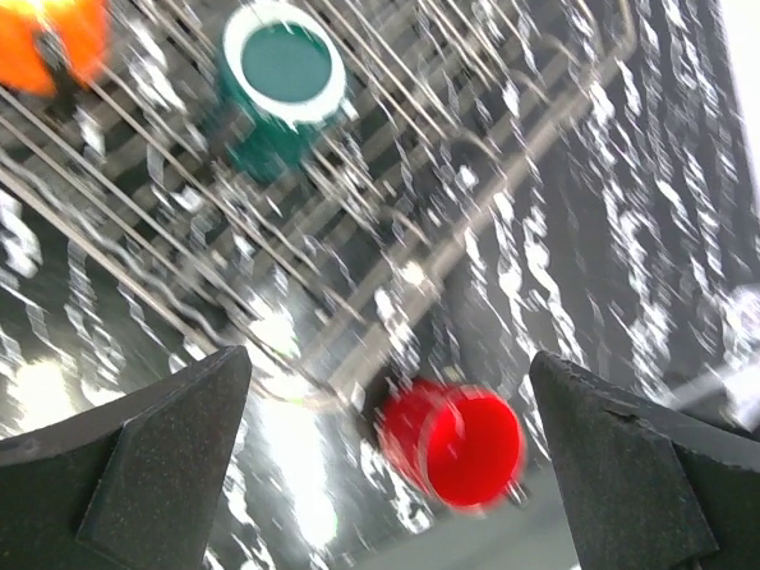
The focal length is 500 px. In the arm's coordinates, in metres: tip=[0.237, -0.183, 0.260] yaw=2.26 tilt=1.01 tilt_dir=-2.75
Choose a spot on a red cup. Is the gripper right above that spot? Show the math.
Red cup: at (452, 437)
Spot straight below the gripper: (248, 340)
Error right in the image ≈ 0.172 m
Error up in the image ≈ -0.082 m
Image right, in the arm's axes = (cos(yaw), sin(yaw)) = (cos(2.26), sin(2.26)) = (-0.636, 0.772)
Image up, in the arm's axes = (-sin(yaw), cos(yaw)) = (-0.772, -0.636)
Move = error right · image right + error up · image up = 0.172 · (-0.636, 0.772) + (-0.082) · (-0.772, -0.636) = (-0.046, 0.185) m
New position = tip + move = (0.237, -0.183) + (-0.046, 0.185) = (0.191, 0.002) m
Length of the move = √((-0.046)² + 0.185²) = 0.191 m
Lined up (within 0.02 m)? 0.191 ≥ 0.02, so no
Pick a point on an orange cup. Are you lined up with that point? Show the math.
Orange cup: at (18, 8)
Spot straight below the gripper: (248, 340)
Error right in the image ≈ -0.133 m
Error up in the image ≈ 0.164 m
Image right, in the arm's axes = (cos(yaw), sin(yaw)) = (cos(2.26), sin(2.26)) = (-0.636, 0.772)
Image up, in the arm's axes = (-sin(yaw), cos(yaw)) = (-0.772, -0.636)
Move = error right · image right + error up · image up = -0.133 · (-0.636, 0.772) + 0.164 · (-0.772, -0.636) = (-0.042, -0.207) m
New position = tip + move = (0.237, -0.183) + (-0.042, -0.207) = (0.195, -0.390) m
Length of the move = √((-0.042)² + (-0.207)²) = 0.211 m
Lined up (within 0.02 m)? 0.211 ≥ 0.02, so no
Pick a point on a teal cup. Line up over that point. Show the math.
Teal cup: at (282, 72)
Spot straight below the gripper: (248, 340)
Error right in the image ≈ -0.003 m
Error up in the image ≈ 0.162 m
Image right, in the arm's axes = (cos(yaw), sin(yaw)) = (cos(2.26), sin(2.26)) = (-0.636, 0.772)
Image up, in the arm's axes = (-sin(yaw), cos(yaw)) = (-0.772, -0.636)
Move = error right · image right + error up · image up = -0.003 · (-0.636, 0.772) + 0.162 · (-0.772, -0.636) = (-0.123, -0.105) m
New position = tip + move = (0.237, -0.183) + (-0.123, -0.105) = (0.114, -0.288) m
Length of the move = √((-0.123)² + (-0.105)²) = 0.162 m
Lined up already (within 0.02 m)? 0.162 ≥ 0.02, so no
